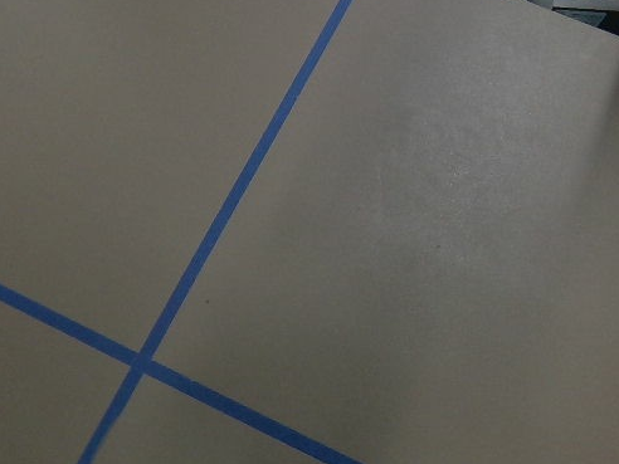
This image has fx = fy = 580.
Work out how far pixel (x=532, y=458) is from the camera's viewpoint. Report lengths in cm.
Roughly 39.1 cm from the viewpoint.

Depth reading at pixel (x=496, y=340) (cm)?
About 41.1 cm.

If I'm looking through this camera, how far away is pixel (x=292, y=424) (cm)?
Close to 40.2 cm.

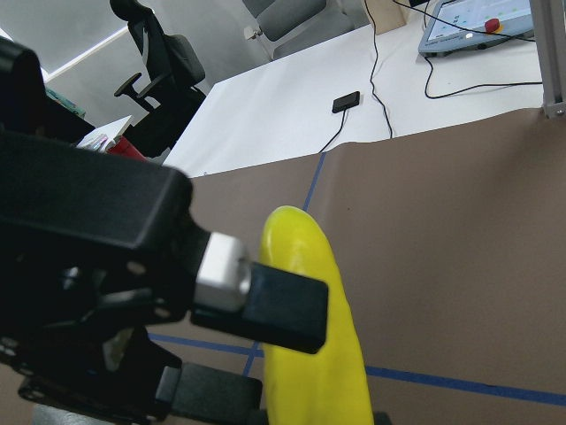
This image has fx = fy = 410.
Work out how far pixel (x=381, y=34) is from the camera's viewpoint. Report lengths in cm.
Roughly 118.8 cm from the viewpoint.

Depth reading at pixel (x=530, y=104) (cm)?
About 73.3 cm.

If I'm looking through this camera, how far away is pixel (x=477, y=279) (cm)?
Close to 47.2 cm.

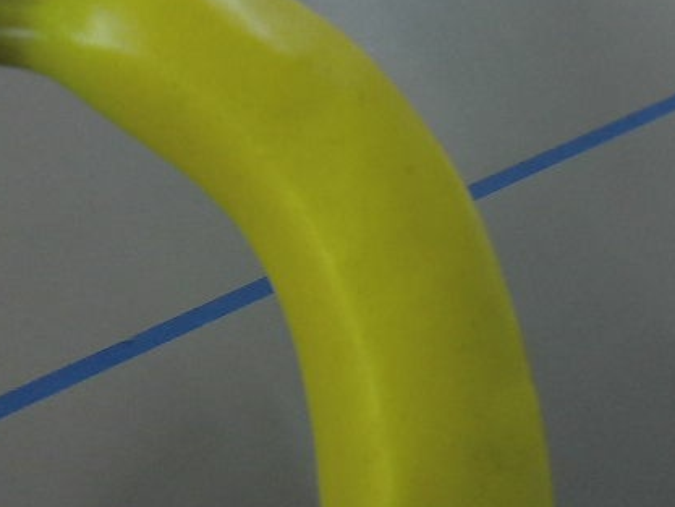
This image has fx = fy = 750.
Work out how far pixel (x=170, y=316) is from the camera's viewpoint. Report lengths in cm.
Roughly 37.6 cm from the viewpoint.

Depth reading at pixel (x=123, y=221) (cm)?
About 39.3 cm.

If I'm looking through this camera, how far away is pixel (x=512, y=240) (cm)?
Close to 42.6 cm.

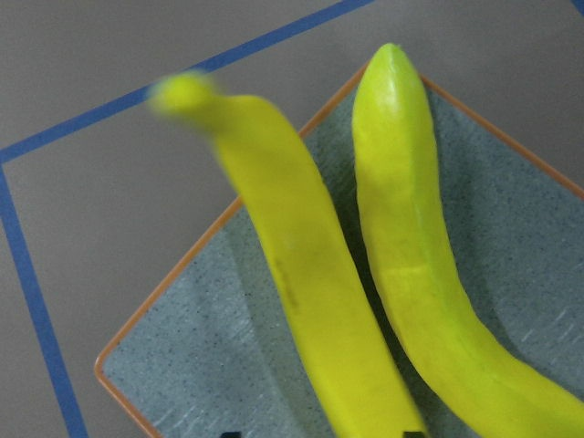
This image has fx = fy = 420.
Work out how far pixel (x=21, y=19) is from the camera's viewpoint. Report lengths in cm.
Roughly 30.0 cm from the viewpoint.

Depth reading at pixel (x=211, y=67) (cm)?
About 28.7 cm.

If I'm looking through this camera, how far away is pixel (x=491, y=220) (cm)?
Close to 21.0 cm.

